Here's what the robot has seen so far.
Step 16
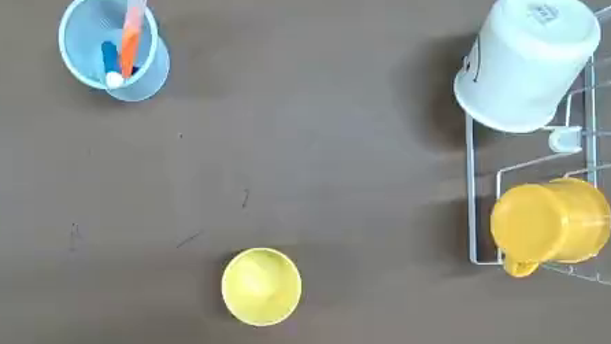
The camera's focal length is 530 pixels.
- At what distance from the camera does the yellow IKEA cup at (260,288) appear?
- About 0.563 m.
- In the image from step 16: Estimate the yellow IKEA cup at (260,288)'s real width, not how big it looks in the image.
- About 0.080 m.
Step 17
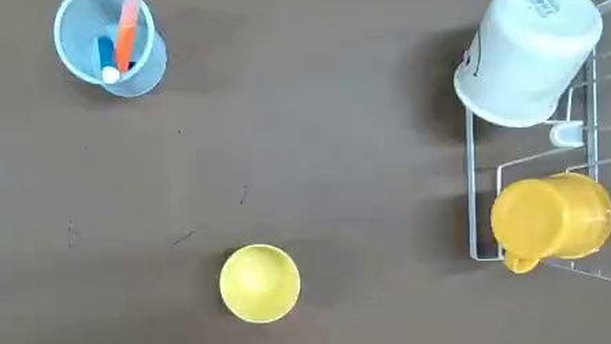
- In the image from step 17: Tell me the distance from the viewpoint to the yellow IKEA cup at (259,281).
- About 0.559 m.
